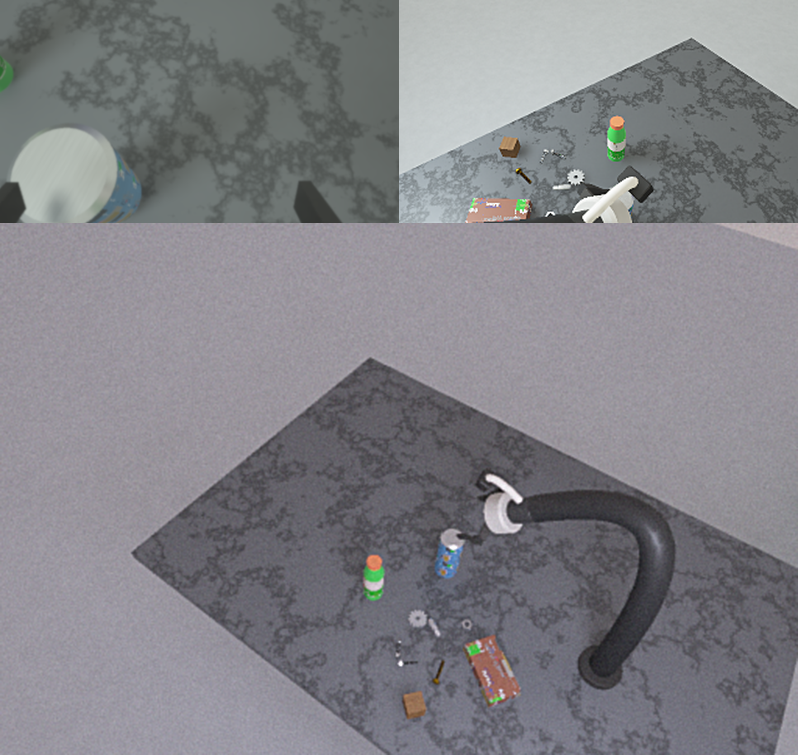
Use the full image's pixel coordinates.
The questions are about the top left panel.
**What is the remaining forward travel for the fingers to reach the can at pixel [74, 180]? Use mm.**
Roughly 21 millimeters

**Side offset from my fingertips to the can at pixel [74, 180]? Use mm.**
43 millimeters to the left

